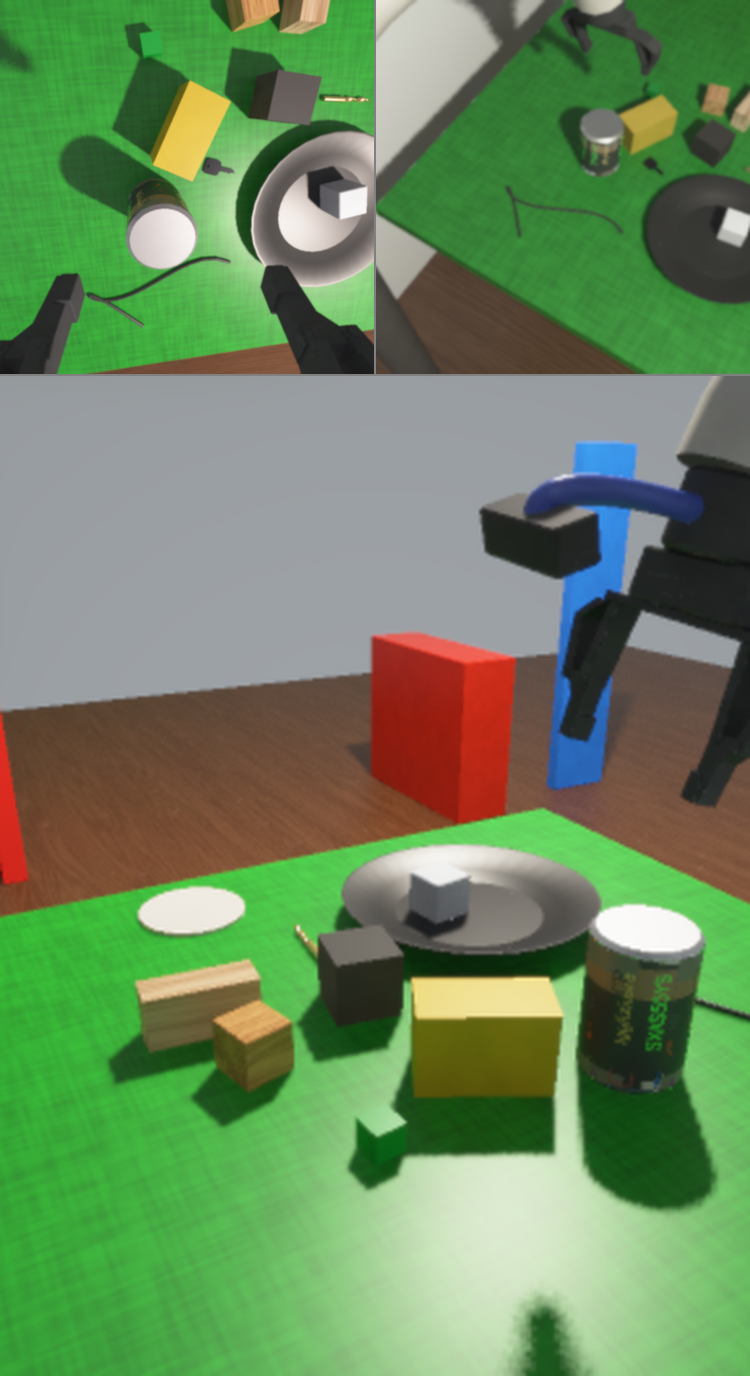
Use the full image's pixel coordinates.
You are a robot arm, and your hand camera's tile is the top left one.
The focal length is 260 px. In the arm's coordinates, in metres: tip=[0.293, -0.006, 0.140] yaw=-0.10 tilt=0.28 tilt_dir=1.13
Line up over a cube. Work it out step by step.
Cube: pixel (151, 44)
Spot straight below the gripper: (149, 177)
Error right in the picture: about 0.008 m
Error up in the picture: about 0.157 m
Picture right, in the arm's axes = (cos(yaw), sin(yaw)) = (cos(-0.10), sin(-0.10)) = (0.995, -0.100)
Picture up, in the arm's axes = (-sin(yaw), cos(yaw)) = (0.100, 0.995)
Move = error right * picture right + error up * picture up = 0.008 * (0.995, -0.100) + 0.157 * (0.100, 0.995) = (0.024, 0.155) m
New position = tip + move = (0.293, -0.006) + (0.024, 0.155) = (0.317, 0.149) m
Length of the move = sqrt(0.024^2 + 0.155^2) = 0.157 m
Lined up to begin with (within 0.02 m)? 0.157 >= 0.02, so no
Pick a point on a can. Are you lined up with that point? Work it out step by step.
Can: pixel (159, 225)
Spot straight below the gripper: (149, 177)
Error right in the picture: about 0.002 m
Error up in the picture: about -0.023 m
Picture right, in the arm's axes = (cos(yaw), sin(yaw)) = (cos(-0.10), sin(-0.10)) = (0.995, -0.100)
Picture up, in the arm's axes = (-sin(yaw), cos(yaw)) = (0.100, 0.995)
Move = error right * picture right + error up * picture up = 0.002 * (0.995, -0.100) + (-0.023) * (0.100, 0.995) = (0.000, -0.023) m
New position = tip + move = (0.293, -0.006) + (0.000, -0.023) = (0.293, -0.029) m
Length of the move = sqrt(0.000^2 + (-0.023)^2) = 0.023 m
Lined up (within 0.02 m)? 0.023 >= 0.02, so no
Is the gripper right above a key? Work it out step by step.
Key: pixel (215, 167)
Spot straight below the gripper: (149, 177)
Error right in the picture: about 0.092 m
Error up in the picture: about 0.008 m
Picture right, in the arm's axes = (cos(yaw), sin(yaw)) = (cos(-0.10), sin(-0.10)) = (0.995, -0.100)
Picture up, in the arm's axes = (-sin(yaw), cos(yaw)) = (0.100, 0.995)
Move = error right * picture right + error up * picture up = 0.092 * (0.995, -0.100) + 0.008 * (0.100, 0.995) = (0.092, -0.001) m
New position = tip + move = (0.293, -0.006) + (0.092, -0.001) = (0.385, -0.007) m
Length of the move = sqrt(0.092^2 + (-0.001)^2) = 0.092 m
Lined up (within 0.02 m)? 0.092 >= 0.02, so no
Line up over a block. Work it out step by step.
Block: pixel (189, 130)
Spot straight below the gripper: (149, 177)
Error right in the picture: about 0.042 m
Error up in the picture: about 0.064 m
Picture right, in the arm's axes = (cos(yaw), sin(yaw)) = (cos(-0.10), sin(-0.10)) = (0.995, -0.100)
Picture up, in the arm's axes = (-sin(yaw), cos(yaw)) = (0.100, 0.995)
Move = error right * picture right + error up * picture up = 0.042 * (0.995, -0.100) + 0.064 * (0.100, 0.995) = (0.048, 0.059) m
New position = tip + move = (0.293, -0.006) + (0.048, 0.059) = (0.341, 0.053) m
Length of the move = sqrt(0.048^2 + 0.059^2) = 0.076 m
Lined up to begin with (within 0.02 m)? 0.076 >= 0.02, so no
